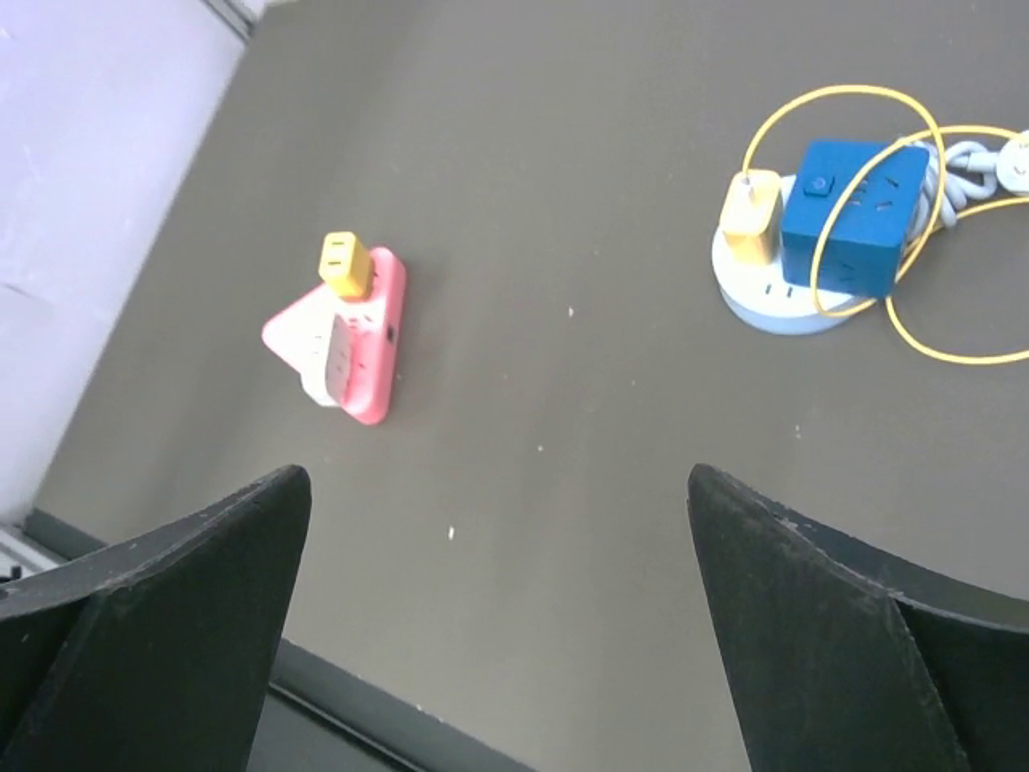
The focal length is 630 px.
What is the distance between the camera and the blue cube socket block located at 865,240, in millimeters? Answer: 311 mm.
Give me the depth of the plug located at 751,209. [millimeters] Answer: 361 mm.
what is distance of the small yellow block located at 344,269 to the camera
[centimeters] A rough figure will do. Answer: 49 cm.
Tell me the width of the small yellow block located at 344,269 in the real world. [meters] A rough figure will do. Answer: 0.04 m.
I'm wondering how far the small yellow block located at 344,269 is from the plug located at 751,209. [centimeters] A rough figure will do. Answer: 30 cm.
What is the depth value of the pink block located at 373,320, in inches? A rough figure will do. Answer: 20 in.
